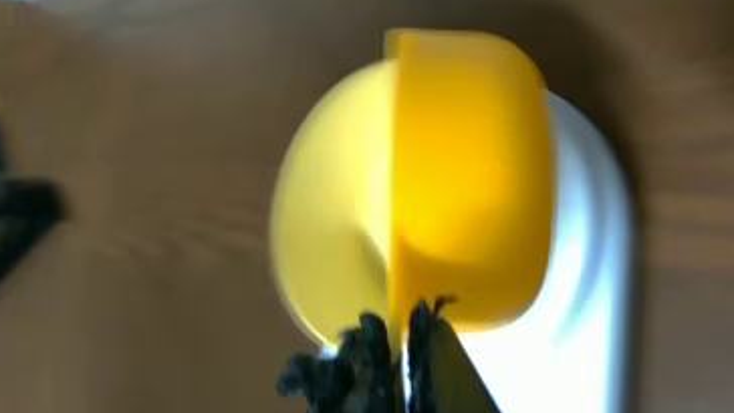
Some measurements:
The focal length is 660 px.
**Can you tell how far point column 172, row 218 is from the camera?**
516 mm

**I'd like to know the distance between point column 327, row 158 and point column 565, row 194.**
110 mm

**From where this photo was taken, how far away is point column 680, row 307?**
257 mm

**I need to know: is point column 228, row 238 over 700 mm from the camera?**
No

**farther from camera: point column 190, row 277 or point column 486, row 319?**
Point column 190, row 277

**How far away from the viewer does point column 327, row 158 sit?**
304 mm

